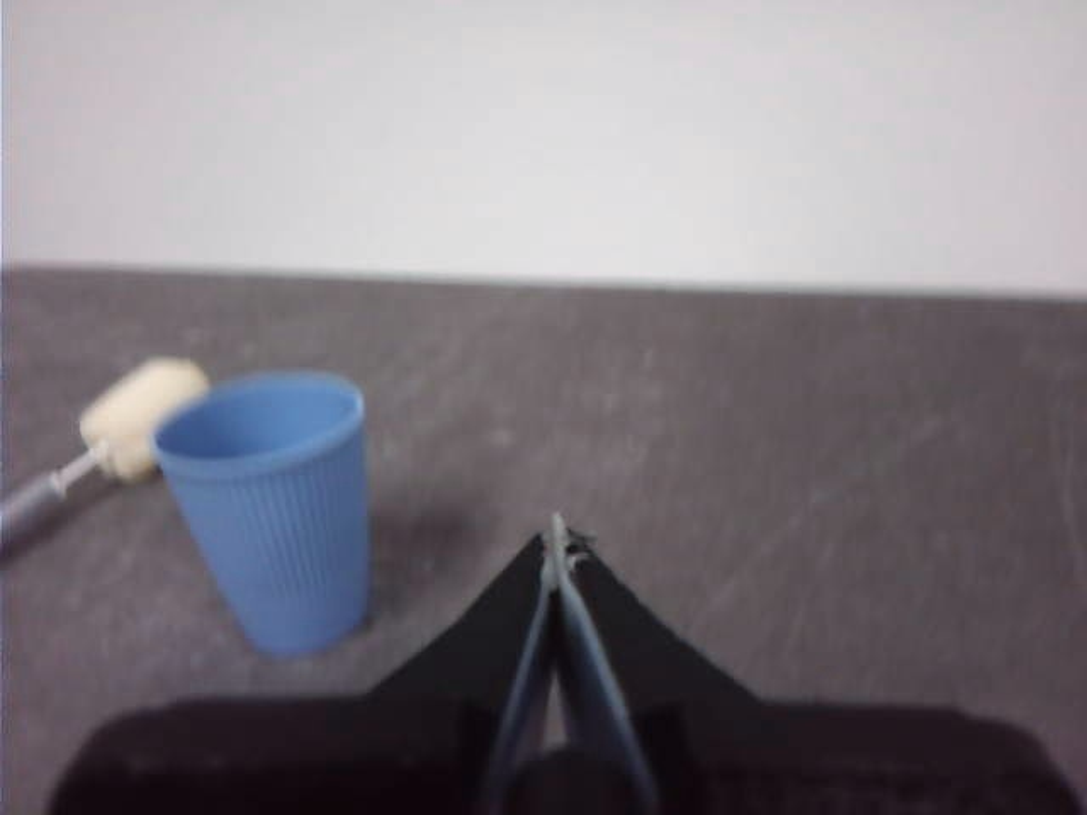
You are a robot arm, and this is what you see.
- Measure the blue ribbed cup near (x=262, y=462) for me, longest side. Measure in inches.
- 4.7in
